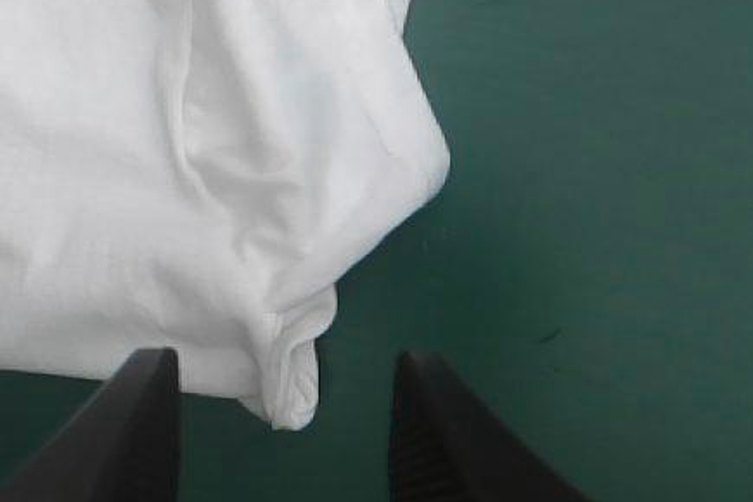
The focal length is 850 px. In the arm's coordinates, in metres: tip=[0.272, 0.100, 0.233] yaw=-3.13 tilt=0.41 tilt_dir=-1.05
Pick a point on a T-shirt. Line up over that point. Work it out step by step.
T-shirt: pixel (295, 331)
Where the gripper would land: (375, 287)
Offset right in the picture: about -0.021 m
Offset up in the picture: about -0.011 m
Picture right, in the arm's axes = (cos(yaw), sin(yaw)) = (cos(-3.13), sin(-3.13)) = (-1.000, -0.012)
Picture up, in the arm's axes = (-sin(yaw), cos(yaw)) = (0.012, -1.000)
Move = offset right * picture right + offset up * picture up = -0.021 * (-1.000, -0.012) + (-0.011) * (0.012, -1.000) = (0.021, 0.011) m
Target = tip + move = (0.272, 0.100) + (0.021, 0.011) = (0.293, 0.111) m
Length of the move = sqrt(0.021^2 + 0.011^2) = 0.024 m
Already lined up (within 0.02 m)? 0.024 >= 0.02, so no
